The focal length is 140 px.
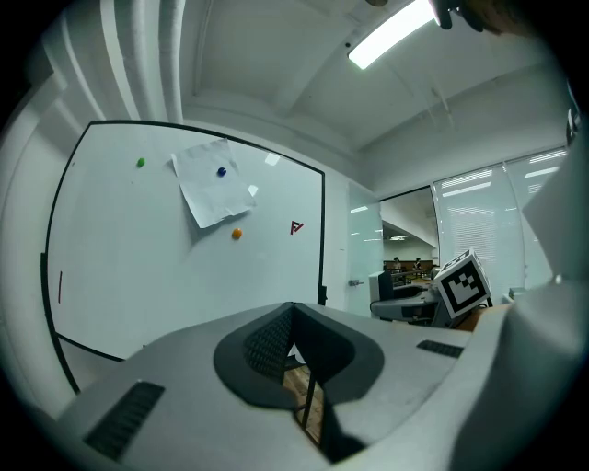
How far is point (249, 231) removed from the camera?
1.562ft

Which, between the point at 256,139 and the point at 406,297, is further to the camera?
the point at 256,139

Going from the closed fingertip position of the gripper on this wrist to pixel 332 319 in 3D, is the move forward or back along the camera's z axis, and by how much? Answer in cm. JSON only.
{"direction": "back", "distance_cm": 3.2}

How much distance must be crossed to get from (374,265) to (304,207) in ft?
6.481

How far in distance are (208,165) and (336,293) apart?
1.713m

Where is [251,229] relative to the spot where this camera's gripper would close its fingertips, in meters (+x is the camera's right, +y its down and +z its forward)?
(-0.161, -0.076, 0.371)

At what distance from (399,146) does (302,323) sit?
10.296 feet

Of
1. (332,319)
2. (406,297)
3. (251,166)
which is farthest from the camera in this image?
(251,166)

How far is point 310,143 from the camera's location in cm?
193.7

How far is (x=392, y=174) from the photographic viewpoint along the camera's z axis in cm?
210.9

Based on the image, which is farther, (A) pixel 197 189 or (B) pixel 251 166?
(B) pixel 251 166

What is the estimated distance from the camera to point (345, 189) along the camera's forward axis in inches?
75.89

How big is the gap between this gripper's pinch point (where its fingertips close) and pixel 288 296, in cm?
45.3

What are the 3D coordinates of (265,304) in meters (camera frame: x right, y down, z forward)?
(-0.107, 0.253, 0.472)

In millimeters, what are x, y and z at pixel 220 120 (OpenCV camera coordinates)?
(-901, -1408, 1274)

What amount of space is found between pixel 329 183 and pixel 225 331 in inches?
76.12

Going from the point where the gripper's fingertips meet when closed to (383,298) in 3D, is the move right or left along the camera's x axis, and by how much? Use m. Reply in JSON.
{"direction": "right", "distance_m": 0.152}

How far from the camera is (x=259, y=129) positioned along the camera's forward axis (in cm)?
153.2

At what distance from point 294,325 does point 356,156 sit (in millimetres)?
3200

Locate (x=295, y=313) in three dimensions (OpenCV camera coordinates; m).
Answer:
(0.001, 0.059, 0.097)

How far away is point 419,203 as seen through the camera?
3103mm

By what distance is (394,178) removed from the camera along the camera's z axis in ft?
6.846

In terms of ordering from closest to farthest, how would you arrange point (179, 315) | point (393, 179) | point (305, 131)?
point (179, 315) → point (305, 131) → point (393, 179)

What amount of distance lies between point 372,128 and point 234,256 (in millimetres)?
2996

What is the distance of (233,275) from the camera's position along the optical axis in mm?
432

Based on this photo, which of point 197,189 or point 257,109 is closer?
point 197,189

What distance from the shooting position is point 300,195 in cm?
60.3
